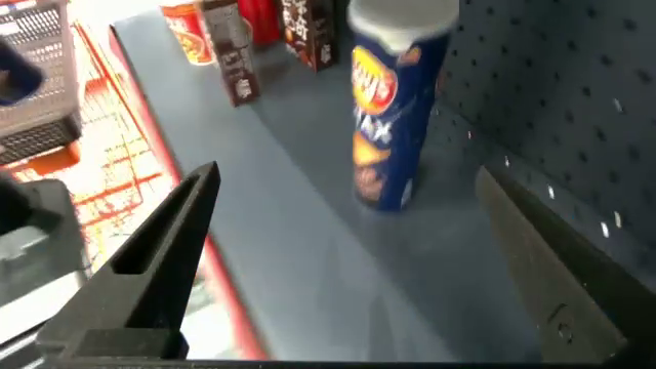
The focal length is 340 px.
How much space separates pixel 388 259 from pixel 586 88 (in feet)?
0.74

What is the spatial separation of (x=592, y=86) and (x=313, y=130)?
1.024 ft

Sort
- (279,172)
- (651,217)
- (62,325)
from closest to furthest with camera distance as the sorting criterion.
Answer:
(62,325)
(651,217)
(279,172)

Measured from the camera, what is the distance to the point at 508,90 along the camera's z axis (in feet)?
1.06

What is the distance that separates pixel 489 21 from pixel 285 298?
0.32m

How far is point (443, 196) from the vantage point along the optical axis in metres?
0.39

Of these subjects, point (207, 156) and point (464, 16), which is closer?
point (464, 16)

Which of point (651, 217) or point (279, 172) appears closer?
point (651, 217)

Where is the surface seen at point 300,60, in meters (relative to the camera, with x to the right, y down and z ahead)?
(-0.045, -0.213, 0.571)

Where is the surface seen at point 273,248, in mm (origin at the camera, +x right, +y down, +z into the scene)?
(-58, 68, 360)

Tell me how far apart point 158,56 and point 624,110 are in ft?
2.27

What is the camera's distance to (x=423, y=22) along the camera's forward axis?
0.22 meters

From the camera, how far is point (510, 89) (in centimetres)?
32.0

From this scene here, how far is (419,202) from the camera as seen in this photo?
15.07 inches

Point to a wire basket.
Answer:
(59, 68)

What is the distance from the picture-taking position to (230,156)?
45.5cm

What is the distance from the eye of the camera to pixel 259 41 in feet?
1.93

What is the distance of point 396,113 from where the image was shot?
0.26 metres
